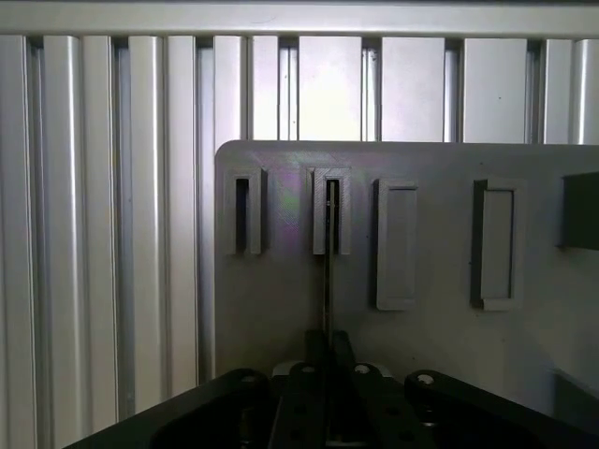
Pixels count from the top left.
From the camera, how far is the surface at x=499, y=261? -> 0.167 meters.
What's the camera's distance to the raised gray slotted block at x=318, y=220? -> 0.159 meters.
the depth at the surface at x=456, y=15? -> 0.176 meters.
